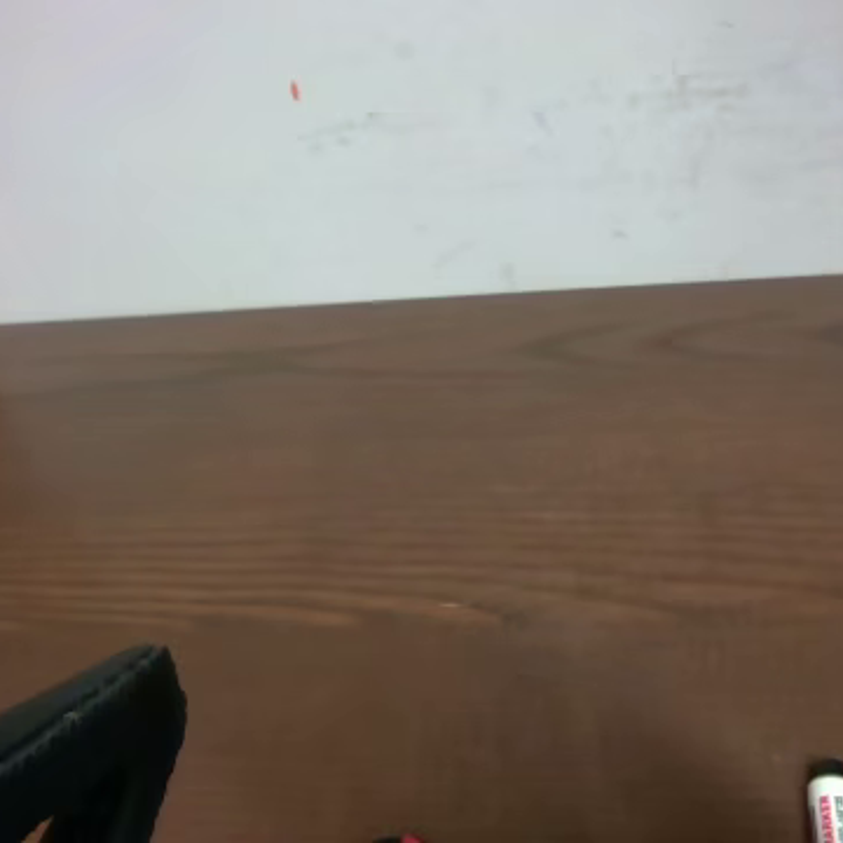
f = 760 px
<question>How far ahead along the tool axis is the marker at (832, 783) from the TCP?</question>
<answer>About 94 mm along the axis.</answer>
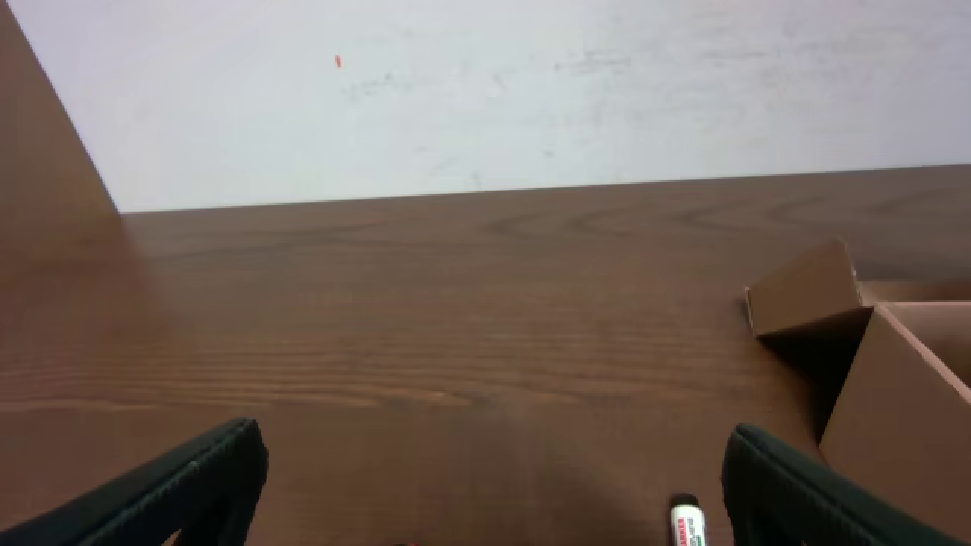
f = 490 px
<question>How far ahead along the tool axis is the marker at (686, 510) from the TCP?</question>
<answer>About 93 mm along the axis.</answer>
